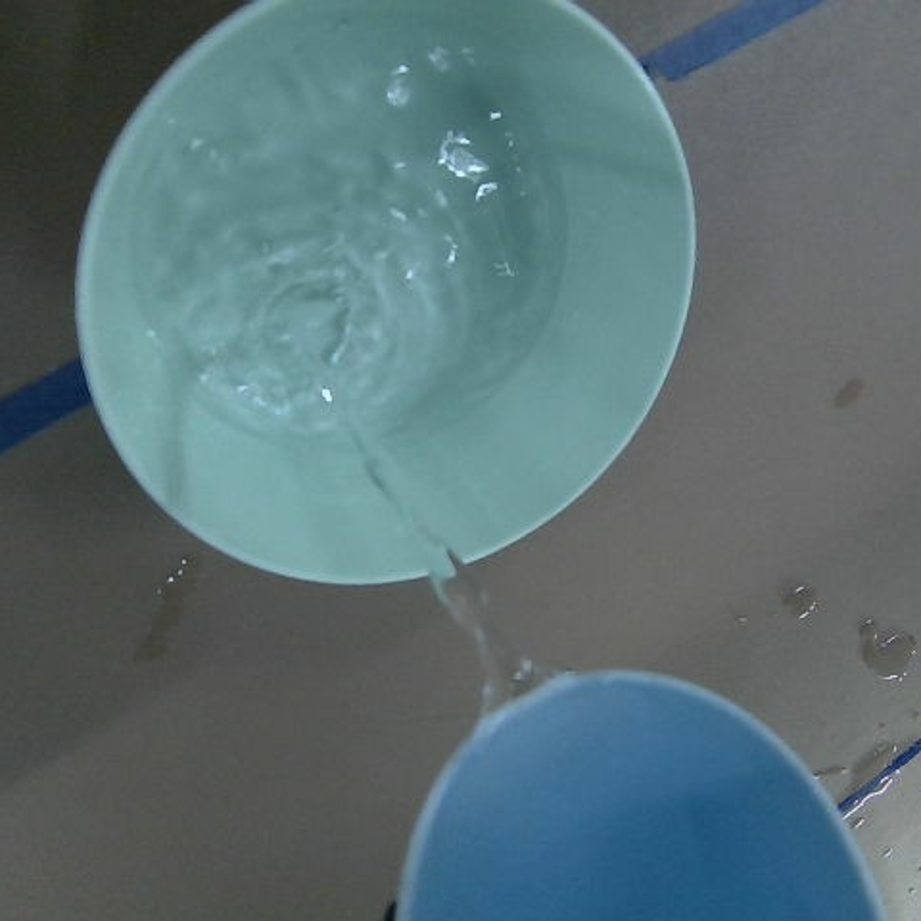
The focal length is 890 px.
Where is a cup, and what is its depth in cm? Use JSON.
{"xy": [394, 221], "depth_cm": 21.5}
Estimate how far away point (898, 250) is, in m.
0.306
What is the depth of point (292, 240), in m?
0.206
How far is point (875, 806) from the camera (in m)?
0.469
